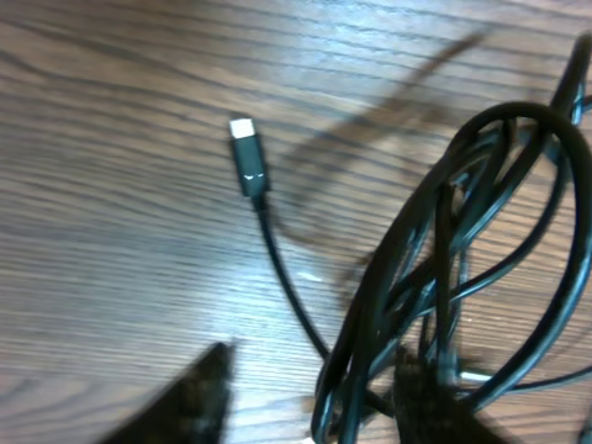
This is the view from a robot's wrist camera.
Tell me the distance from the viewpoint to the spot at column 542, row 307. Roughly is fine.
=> 22 cm
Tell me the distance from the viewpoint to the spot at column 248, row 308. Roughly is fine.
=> 20 cm
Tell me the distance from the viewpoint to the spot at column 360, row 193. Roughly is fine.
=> 17 cm
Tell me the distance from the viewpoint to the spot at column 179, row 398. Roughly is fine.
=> 7 cm
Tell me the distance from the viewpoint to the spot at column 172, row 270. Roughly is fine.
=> 18 cm
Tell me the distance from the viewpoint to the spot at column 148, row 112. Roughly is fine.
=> 15 cm
